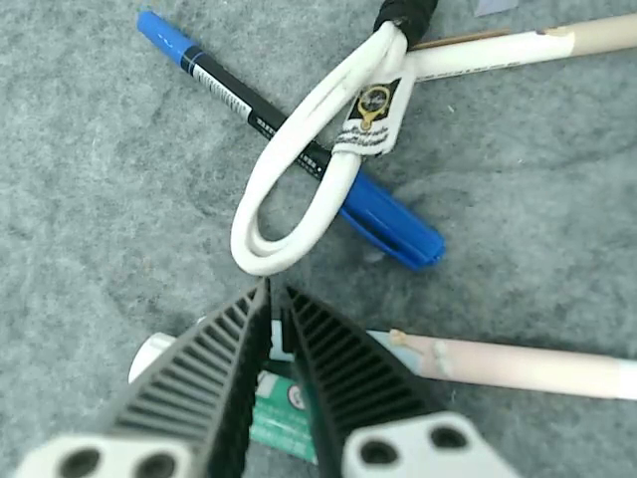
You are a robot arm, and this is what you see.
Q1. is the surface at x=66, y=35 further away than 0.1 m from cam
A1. Yes.

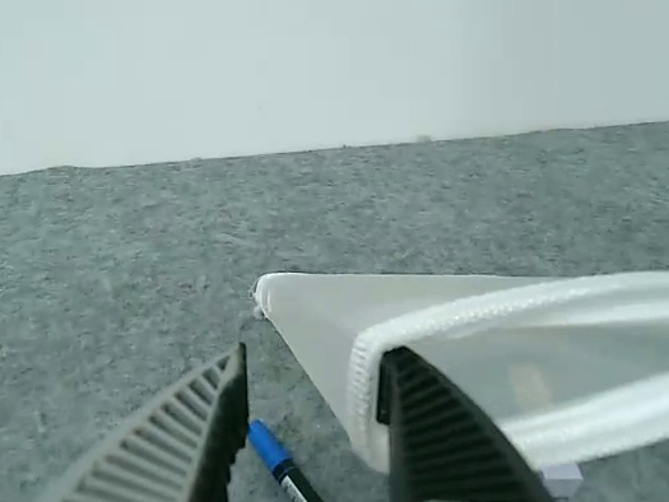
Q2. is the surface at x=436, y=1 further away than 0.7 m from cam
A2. No.

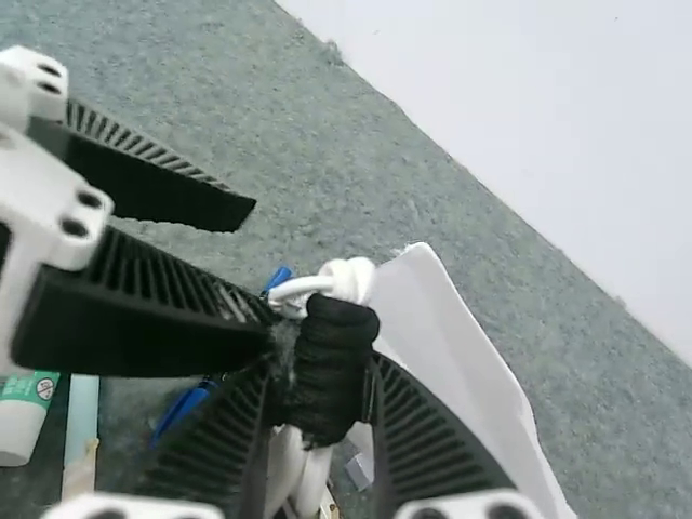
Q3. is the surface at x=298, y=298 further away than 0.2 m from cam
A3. No.

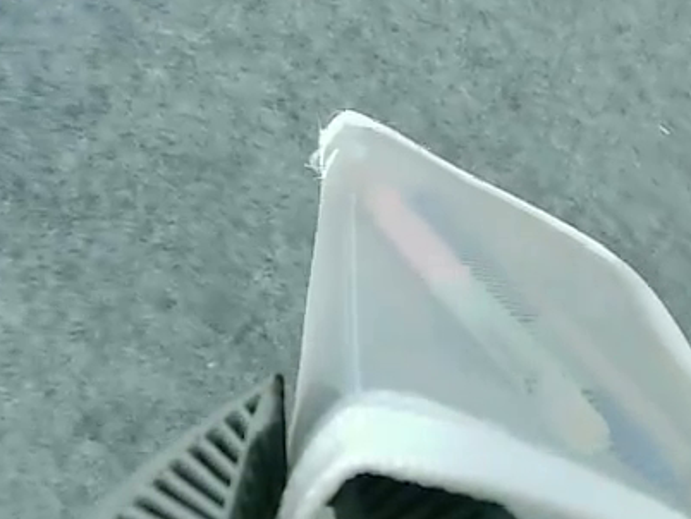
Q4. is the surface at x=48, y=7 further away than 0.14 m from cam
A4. Yes.

